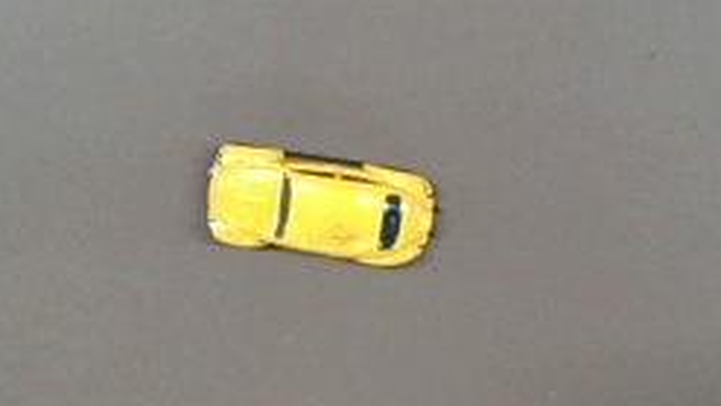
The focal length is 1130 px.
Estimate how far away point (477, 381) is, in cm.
56.1
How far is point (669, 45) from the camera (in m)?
0.53
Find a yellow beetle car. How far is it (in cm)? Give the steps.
Pixel: (284, 200)
Edges: (207, 190), (433, 222)
Size in pixels = √((433 - 207)² + (222 - 190)²) = 228 px
Physical size ≈ 10.6 cm
Distance = focal length · physical size / size in pixels = 1130 · 10.6 / 228 = 52.5 cm
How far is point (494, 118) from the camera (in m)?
0.54
